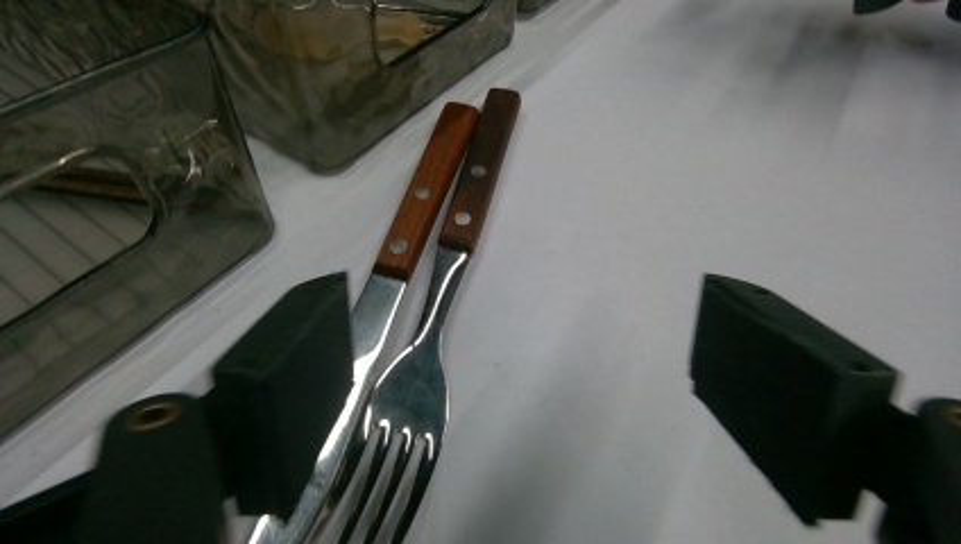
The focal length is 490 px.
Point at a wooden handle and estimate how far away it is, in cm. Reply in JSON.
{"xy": [431, 182], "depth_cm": 18.9}
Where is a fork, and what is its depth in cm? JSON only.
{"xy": [409, 406], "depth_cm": 14.4}
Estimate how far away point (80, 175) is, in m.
0.186
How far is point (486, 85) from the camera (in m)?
0.248
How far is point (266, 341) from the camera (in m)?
0.072
